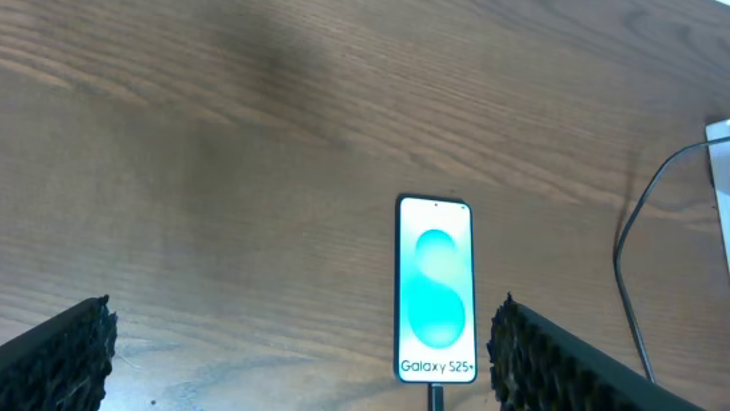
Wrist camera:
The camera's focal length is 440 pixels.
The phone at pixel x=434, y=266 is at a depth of 38.6 cm.
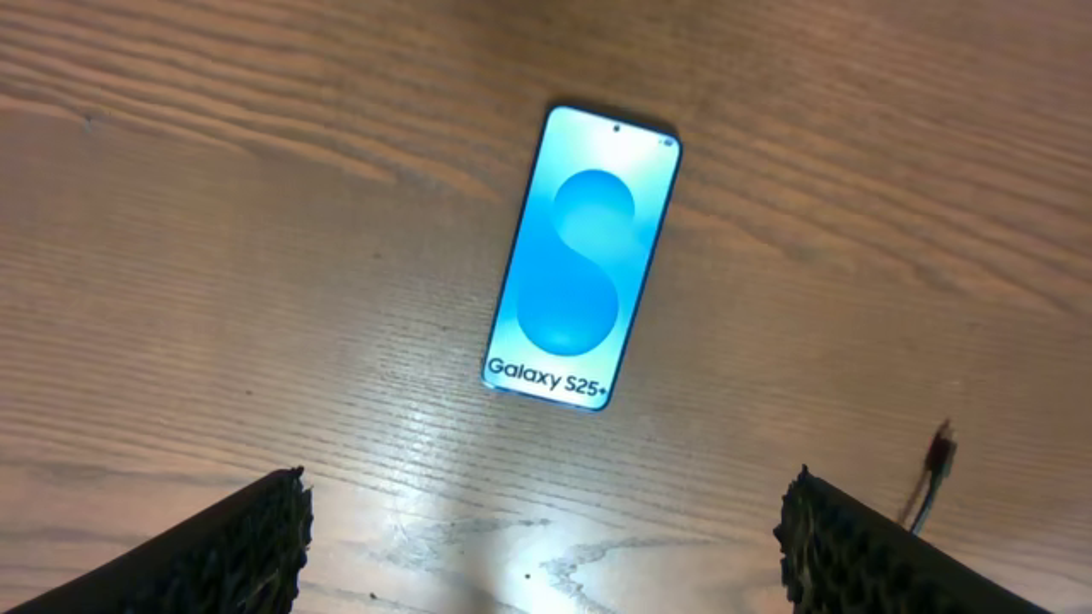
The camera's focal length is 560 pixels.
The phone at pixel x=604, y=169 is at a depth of 29.2 cm.
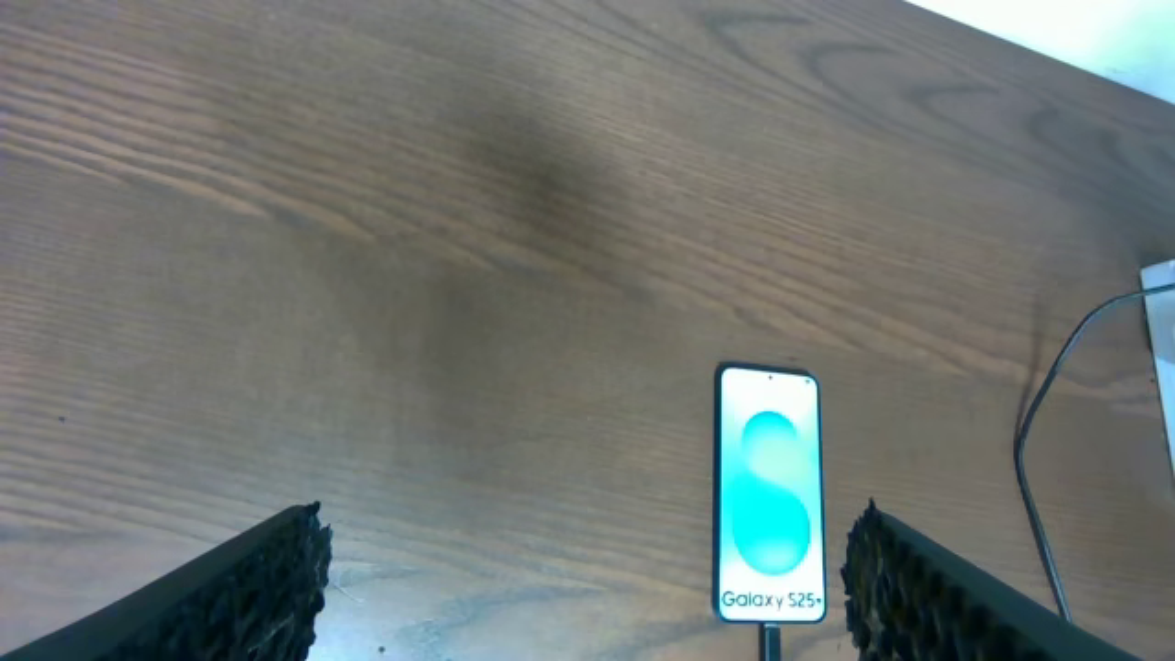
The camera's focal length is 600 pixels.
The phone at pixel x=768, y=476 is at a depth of 38.4 cm.
